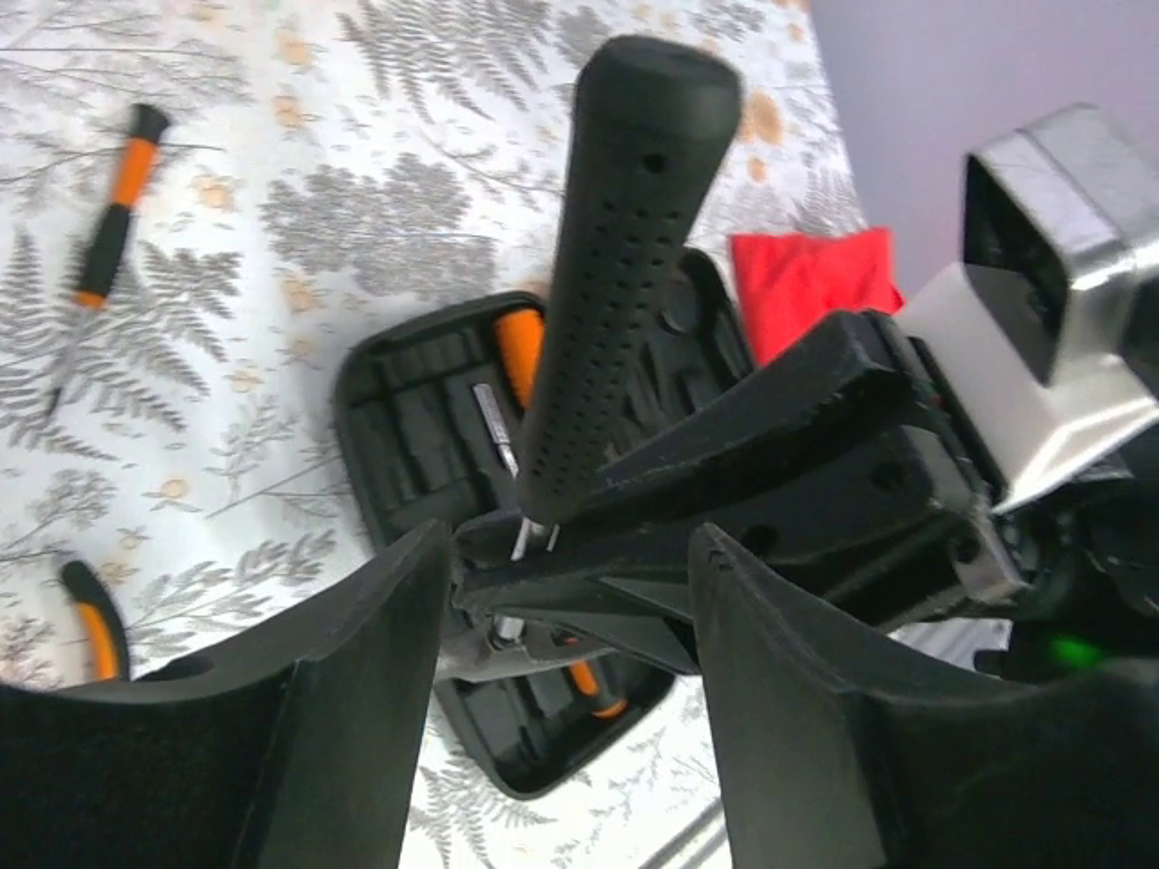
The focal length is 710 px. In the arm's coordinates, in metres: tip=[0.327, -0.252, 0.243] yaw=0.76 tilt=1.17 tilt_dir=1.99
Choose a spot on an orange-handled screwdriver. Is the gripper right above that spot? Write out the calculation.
Orange-handled screwdriver: pixel (105, 248)
Going straight down, the gripper lands at: (525, 534)
Error right in the picture ≈ -0.079 m
Error up in the picture ≈ 0.125 m
Picture right, in the arm's axes = (cos(yaw), sin(yaw)) = (cos(0.76), sin(0.76)) = (0.725, 0.689)
Picture up, in the arm's axes = (-sin(yaw), cos(yaw)) = (-0.689, 0.725)
Move = error right · picture right + error up · picture up = -0.079 · (0.725, 0.689) + 0.125 · (-0.689, 0.725) = (-0.143, 0.036) m
Target = tip + move = (0.327, -0.252) + (-0.143, 0.036) = (0.184, -0.216) m
Length of the move = √((-0.143)² + 0.036²) = 0.147 m
Lined up (within 0.02 m)? 0.147 ≥ 0.02, so no
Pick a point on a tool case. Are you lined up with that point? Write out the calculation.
Tool case: pixel (421, 457)
Going straight down, the gripper lands at: (525, 534)
Error right in the picture ≈ 0.060 m, ignoring height (the point only appears left of the landing spot because of the viewpoint)
Error up in the picture ≈ 0.048 m
Picture right, in the arm's axes = (cos(yaw), sin(yaw)) = (cos(0.76), sin(0.76)) = (0.725, 0.689)
Picture up, in the arm's axes = (-sin(yaw), cos(yaw)) = (-0.689, 0.725)
Move = error right · picture right + error up · picture up = 0.060 · (0.725, 0.689) + 0.048 · (-0.689, 0.725) = (0.010, 0.076) m
Target = tip + move = (0.327, -0.252) + (0.010, 0.076) = (0.337, -0.176) m
Length of the move = √(0.010² + 0.076²) = 0.077 m
Lined up (within 0.02 m)? 0.077 ≥ 0.02, so no
